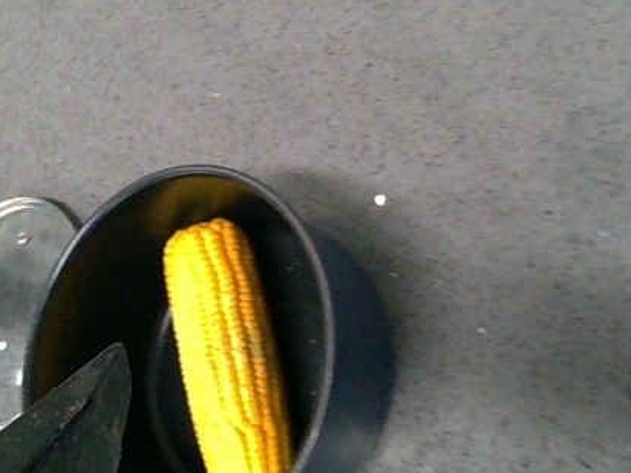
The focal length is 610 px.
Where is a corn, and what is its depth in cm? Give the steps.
Pixel: (221, 322)
Opposite edges: (184, 380), (276, 362)
Apparent size = sqrt((276 - 184)**2 + (380 - 362)**2) = 94 px
Real size ~ 4.6 cm
Distance = focal length * real size / apparent size = 610 * 4.6 / 94 = 29.9 cm
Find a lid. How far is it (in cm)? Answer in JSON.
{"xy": [11, 247], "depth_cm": 46.5}
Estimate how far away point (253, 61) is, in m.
0.41
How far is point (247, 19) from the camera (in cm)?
42.3
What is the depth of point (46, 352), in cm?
30.2
